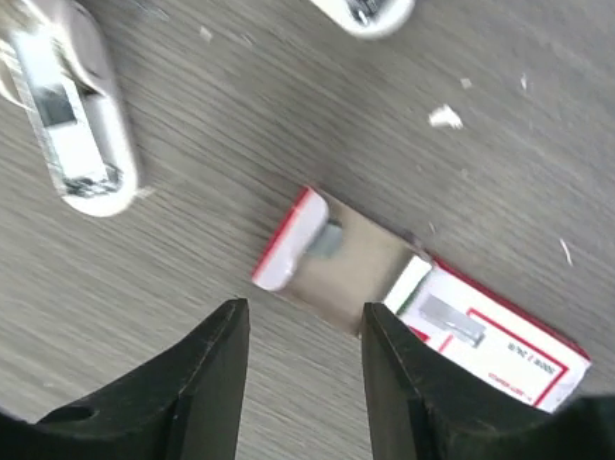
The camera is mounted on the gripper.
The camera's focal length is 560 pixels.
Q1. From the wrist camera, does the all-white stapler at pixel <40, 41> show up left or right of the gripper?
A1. left

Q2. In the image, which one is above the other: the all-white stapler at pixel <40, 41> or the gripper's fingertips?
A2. the all-white stapler at pixel <40, 41>

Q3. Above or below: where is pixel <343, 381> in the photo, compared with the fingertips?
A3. below

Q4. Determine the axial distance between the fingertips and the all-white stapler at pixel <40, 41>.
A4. 6.7 cm

